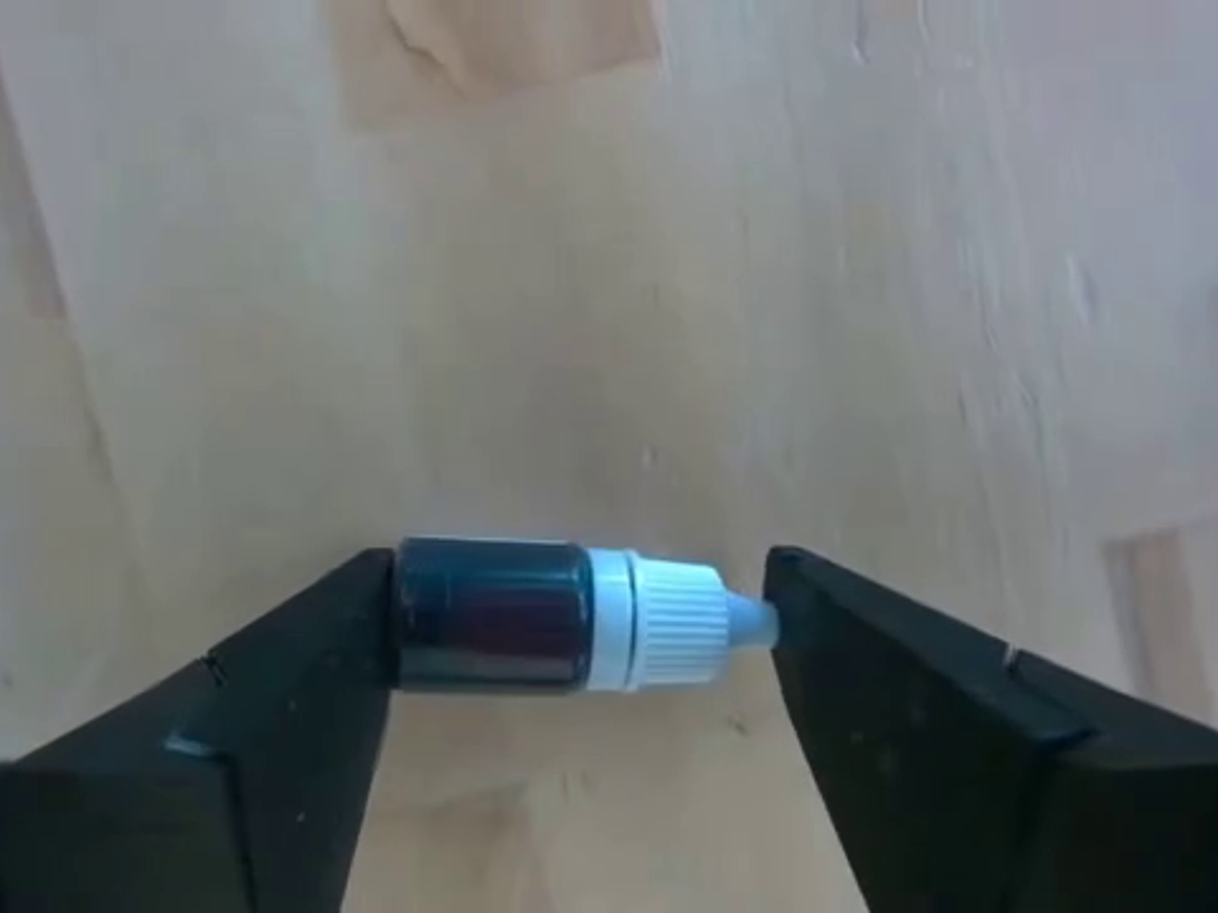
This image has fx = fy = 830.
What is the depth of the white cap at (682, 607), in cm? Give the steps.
True size ≈ 1.4 cm
Endpoints: (682, 564), (682, 683)
Size in the image = 683 − 564 = 119 px
Depth = focal length × true size ÷ size in the image = 830 × 1.4 ÷ 119 = 9.8 cm
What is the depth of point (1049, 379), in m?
0.11
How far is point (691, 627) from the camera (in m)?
0.10
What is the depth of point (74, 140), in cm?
10.7
